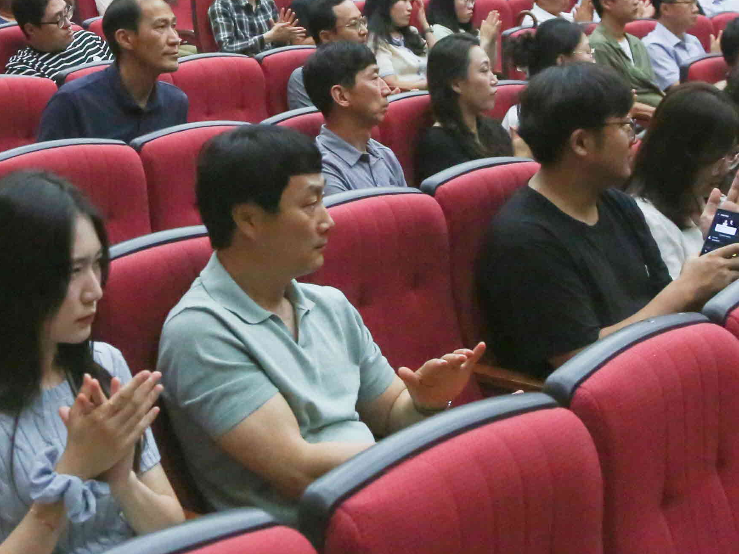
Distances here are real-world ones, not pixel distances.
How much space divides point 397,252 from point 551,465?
3.88 feet

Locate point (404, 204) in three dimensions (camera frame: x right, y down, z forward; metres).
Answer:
(0.07, -0.14, 2.86)

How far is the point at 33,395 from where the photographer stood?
191cm

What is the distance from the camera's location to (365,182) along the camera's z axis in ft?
11.8

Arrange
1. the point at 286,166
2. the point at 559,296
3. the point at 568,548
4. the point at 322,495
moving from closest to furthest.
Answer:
1. the point at 322,495
2. the point at 568,548
3. the point at 286,166
4. the point at 559,296

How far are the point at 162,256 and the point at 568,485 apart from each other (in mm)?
855

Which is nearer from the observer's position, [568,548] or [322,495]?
[322,495]

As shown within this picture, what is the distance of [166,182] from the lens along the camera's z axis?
11.1ft

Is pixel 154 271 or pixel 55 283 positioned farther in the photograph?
pixel 154 271

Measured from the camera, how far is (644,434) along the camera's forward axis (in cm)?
194

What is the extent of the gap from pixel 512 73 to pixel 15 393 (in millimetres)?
4984

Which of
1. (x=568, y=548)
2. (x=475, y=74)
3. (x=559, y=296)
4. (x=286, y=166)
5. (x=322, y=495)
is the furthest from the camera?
(x=475, y=74)

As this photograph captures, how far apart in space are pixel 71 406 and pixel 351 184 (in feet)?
5.83

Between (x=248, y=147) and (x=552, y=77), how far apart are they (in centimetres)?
92

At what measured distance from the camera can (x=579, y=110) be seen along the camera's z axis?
2.85 meters

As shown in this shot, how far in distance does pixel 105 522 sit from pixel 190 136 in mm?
1688

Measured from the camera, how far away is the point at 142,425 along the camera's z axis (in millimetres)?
1785

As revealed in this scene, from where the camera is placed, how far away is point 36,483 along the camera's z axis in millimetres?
1844

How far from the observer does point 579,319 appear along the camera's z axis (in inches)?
112

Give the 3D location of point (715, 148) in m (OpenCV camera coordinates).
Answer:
(0.72, -0.28, 3.21)

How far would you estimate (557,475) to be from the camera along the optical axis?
1.70m

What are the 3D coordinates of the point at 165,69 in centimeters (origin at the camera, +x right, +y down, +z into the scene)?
(-58, -59, 410)

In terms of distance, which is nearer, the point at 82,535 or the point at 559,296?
the point at 82,535
